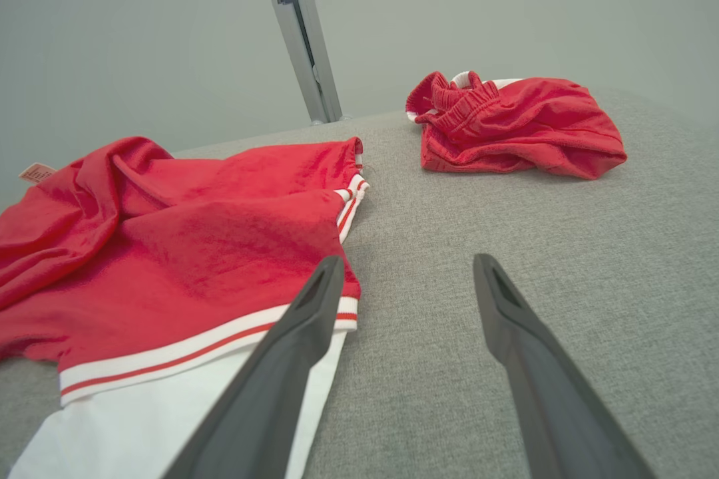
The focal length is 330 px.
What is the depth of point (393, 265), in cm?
20.6
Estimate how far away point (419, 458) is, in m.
0.135
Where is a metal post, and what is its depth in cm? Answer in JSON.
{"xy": [305, 60], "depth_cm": 67.6}
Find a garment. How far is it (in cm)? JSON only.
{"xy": [170, 245], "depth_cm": 19.7}
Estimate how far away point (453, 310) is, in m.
0.179
